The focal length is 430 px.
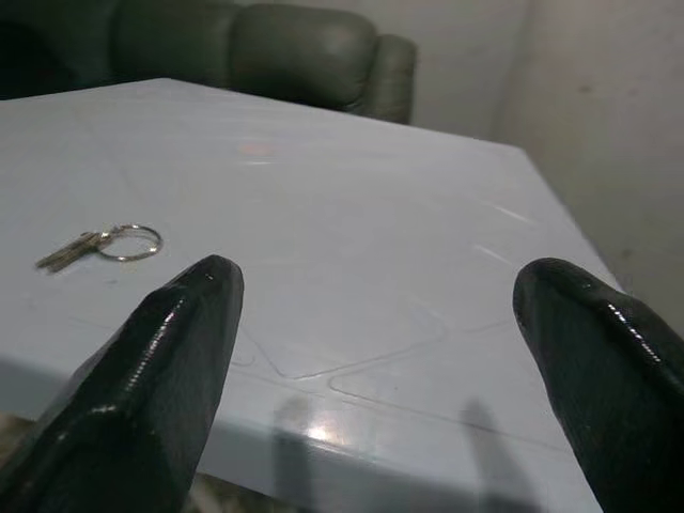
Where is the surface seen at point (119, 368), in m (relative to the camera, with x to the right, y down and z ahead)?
(-0.031, 0.016, 0.060)

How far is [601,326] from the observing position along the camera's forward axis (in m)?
0.072

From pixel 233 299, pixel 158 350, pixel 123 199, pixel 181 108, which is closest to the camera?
pixel 158 350

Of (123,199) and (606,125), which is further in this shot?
(606,125)

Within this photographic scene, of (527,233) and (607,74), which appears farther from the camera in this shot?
(607,74)

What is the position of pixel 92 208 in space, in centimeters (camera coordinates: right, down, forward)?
(-19.7, -3.4, 34.6)

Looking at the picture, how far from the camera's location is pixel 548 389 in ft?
0.295

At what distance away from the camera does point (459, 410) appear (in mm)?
201

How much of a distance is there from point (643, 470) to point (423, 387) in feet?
0.506

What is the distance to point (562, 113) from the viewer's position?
921 millimetres

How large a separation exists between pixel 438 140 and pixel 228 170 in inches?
17.74

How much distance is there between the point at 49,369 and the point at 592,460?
21.6cm

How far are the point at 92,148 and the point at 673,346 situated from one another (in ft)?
1.782

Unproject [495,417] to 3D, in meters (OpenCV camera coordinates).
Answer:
(0.073, 0.077, 0.200)

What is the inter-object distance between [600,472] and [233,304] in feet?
0.250

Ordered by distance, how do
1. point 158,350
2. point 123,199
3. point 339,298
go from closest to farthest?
point 158,350 < point 339,298 < point 123,199

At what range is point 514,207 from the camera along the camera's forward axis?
488 millimetres

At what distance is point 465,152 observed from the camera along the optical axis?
0.759 metres

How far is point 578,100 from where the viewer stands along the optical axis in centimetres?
86.6

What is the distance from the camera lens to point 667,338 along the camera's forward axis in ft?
0.217

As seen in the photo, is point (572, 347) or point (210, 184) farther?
point (210, 184)

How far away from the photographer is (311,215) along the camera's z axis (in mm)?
393

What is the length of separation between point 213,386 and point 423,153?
0.667 metres
